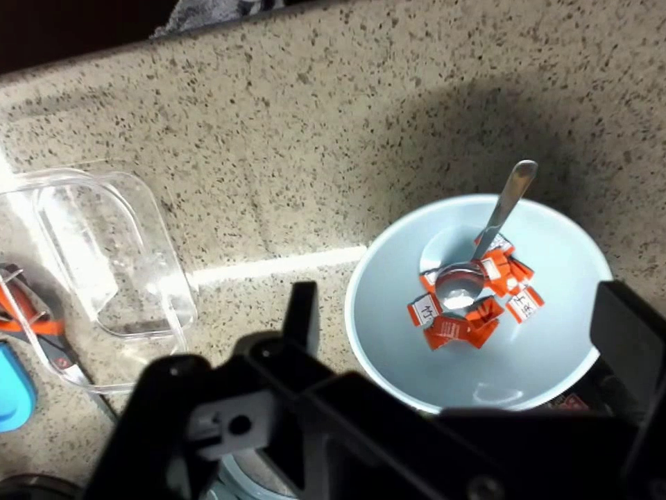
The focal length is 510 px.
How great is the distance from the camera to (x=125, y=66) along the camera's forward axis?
15.15 inches

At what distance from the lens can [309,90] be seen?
14.77 inches

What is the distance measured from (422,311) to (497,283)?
6.6cm

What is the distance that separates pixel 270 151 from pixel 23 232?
0.236 metres

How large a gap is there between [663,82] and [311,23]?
0.247 meters

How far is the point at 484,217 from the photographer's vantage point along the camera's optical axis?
384 millimetres

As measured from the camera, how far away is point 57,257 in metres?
0.467

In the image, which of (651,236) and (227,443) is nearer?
(227,443)

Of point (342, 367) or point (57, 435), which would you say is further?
point (57, 435)

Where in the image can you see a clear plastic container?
(177, 296)

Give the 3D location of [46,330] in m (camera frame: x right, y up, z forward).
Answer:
(-0.264, -0.075, 0.490)

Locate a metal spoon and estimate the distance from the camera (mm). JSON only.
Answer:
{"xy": [506, 202], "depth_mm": 295}

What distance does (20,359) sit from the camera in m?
0.529

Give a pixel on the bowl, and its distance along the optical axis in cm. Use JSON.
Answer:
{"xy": [541, 348], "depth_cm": 38.0}

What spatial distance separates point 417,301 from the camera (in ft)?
1.390

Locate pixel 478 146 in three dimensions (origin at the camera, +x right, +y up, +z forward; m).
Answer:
(0.109, 0.077, 0.376)

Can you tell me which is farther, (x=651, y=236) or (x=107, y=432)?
(x=107, y=432)

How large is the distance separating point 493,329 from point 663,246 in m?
0.149

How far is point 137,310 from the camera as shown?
48.4cm

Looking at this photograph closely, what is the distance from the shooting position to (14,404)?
552mm
